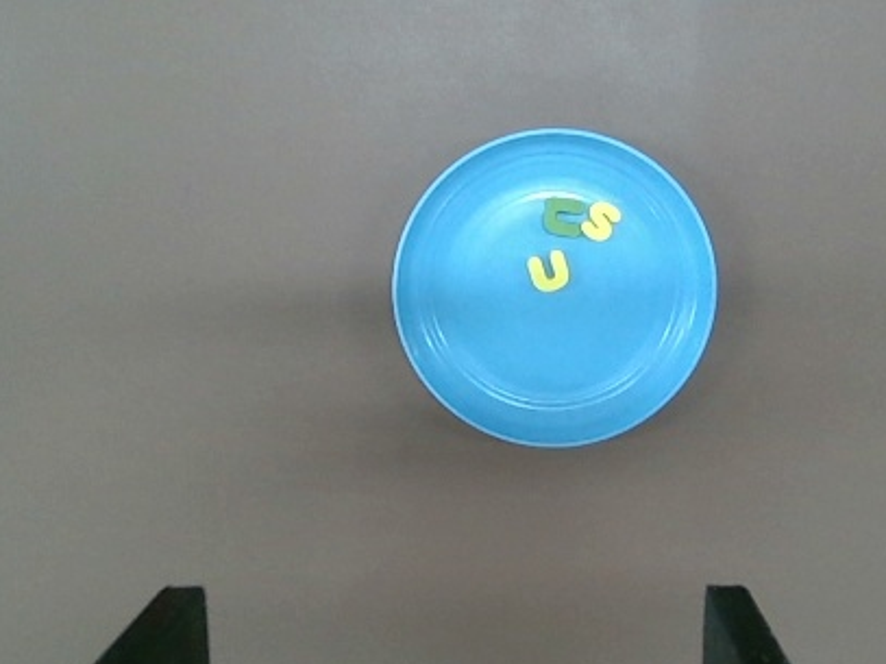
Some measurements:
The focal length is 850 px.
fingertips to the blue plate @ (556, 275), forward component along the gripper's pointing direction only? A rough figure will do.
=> The blue plate @ (556, 275) is 37 centimetres ahead.
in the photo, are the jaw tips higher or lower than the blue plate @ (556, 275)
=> In the photo, the jaw tips appear lower than the blue plate @ (556, 275).
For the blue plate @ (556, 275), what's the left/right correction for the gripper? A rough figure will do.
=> Best guess: 4 centimetres to the right.
